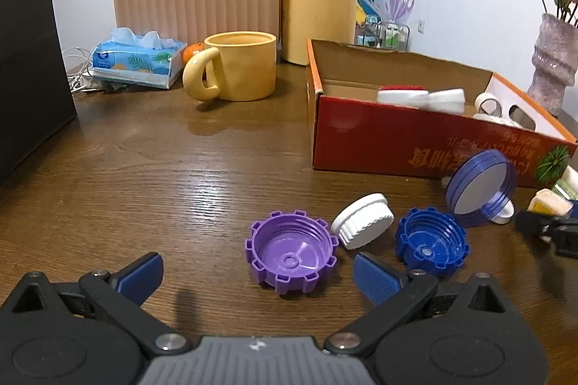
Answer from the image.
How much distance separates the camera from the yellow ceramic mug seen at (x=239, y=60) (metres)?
Approximately 0.341 metres.
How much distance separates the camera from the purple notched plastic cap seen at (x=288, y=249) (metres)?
Approximately 0.183 metres.
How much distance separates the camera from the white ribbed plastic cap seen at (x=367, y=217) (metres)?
Approximately 0.167 metres.
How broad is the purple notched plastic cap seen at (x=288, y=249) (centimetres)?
Around 5.0 centimetres, I'd say.
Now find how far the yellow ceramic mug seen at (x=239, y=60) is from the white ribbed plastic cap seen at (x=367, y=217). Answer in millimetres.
Just about 257 millimetres.
